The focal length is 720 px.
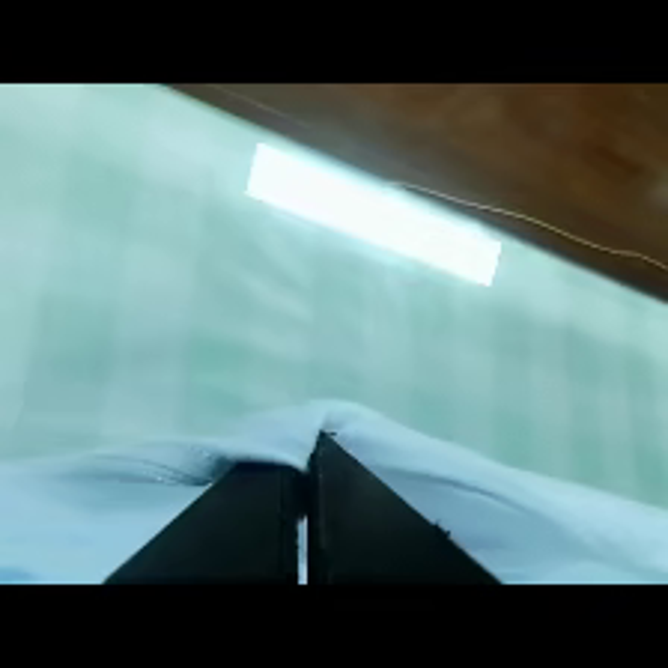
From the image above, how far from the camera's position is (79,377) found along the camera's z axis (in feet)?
1.179

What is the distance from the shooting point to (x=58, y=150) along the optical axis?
0.382 metres

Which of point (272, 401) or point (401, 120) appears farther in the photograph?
point (401, 120)

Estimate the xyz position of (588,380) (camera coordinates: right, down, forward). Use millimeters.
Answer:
(221, 27, 570)

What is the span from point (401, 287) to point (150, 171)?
183 mm

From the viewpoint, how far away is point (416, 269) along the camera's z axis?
0.502m

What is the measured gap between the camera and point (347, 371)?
44.8 cm

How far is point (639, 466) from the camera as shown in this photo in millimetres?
575

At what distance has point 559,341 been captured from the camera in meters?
0.564

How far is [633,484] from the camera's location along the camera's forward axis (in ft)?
1.857

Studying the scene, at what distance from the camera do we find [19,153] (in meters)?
0.370

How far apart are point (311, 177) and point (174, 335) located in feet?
0.500

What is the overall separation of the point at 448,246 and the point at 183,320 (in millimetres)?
222

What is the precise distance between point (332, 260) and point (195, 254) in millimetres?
96

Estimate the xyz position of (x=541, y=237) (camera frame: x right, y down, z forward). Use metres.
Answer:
(0.188, -0.089, 0.586)

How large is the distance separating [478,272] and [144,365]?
0.891 feet

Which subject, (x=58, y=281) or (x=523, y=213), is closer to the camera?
(x=58, y=281)

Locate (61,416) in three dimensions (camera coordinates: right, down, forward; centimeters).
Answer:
(-12.2, 3.4, 35.0)

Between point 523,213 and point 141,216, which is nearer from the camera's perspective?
point 141,216

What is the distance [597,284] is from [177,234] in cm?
37.9

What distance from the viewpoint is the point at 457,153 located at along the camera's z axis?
0.555m
